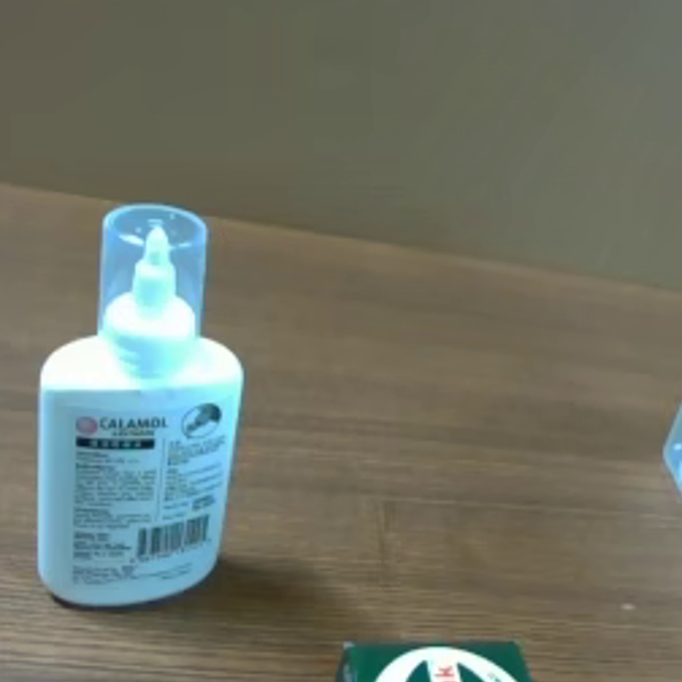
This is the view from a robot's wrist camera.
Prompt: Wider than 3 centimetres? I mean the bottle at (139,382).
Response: yes

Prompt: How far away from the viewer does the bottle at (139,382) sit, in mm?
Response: 262 millimetres

